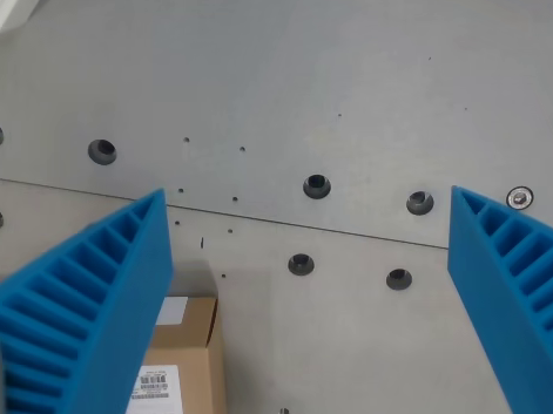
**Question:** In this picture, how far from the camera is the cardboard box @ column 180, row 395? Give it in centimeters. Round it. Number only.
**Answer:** 46

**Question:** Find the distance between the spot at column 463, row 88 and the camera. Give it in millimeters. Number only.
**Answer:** 433

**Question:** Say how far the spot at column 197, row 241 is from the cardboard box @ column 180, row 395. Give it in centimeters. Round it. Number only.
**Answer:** 10

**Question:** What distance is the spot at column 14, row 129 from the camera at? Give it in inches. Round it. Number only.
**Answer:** 18

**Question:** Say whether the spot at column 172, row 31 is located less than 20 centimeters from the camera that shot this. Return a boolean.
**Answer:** False

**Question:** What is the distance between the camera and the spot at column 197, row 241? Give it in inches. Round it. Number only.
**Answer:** 19

